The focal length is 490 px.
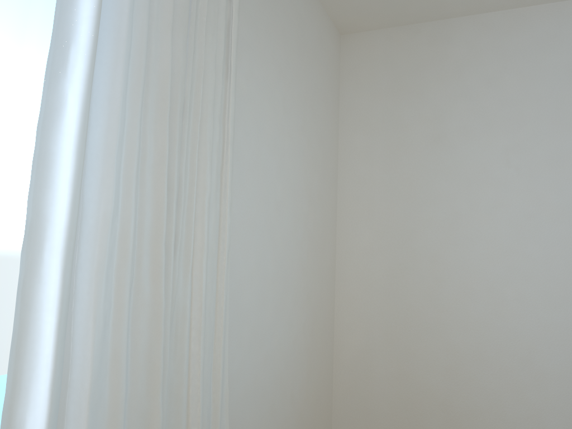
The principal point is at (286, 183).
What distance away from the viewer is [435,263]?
268cm

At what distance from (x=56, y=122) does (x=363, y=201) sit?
2.10m

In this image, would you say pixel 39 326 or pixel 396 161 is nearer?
pixel 39 326

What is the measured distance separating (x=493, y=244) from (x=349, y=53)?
142 centimetres

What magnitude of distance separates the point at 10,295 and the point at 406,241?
2.12 meters

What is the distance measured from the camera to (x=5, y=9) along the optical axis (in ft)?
3.50

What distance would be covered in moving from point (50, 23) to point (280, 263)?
1.33 m

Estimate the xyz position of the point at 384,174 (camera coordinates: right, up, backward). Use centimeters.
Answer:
(57, 5, -288)

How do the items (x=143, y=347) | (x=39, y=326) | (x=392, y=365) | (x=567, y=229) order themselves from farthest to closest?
(x=392, y=365), (x=567, y=229), (x=143, y=347), (x=39, y=326)

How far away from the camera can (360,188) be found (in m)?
2.91

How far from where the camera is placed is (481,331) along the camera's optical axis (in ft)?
8.30

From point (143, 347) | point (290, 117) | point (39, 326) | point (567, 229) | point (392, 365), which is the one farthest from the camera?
point (392, 365)

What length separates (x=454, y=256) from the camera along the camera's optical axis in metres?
2.64

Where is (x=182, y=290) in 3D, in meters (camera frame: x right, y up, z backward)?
(-0.28, -0.29, -1.34)

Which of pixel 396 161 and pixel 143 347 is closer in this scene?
pixel 143 347

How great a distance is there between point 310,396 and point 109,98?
1.90 metres

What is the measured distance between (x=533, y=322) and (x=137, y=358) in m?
2.07

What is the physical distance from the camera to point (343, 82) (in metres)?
3.08

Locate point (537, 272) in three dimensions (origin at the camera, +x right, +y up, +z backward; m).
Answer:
(1.26, -0.45, -2.48)

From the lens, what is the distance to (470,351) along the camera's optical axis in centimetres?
253

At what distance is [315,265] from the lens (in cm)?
257

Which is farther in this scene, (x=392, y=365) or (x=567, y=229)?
(x=392, y=365)

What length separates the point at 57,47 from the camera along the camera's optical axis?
1050mm
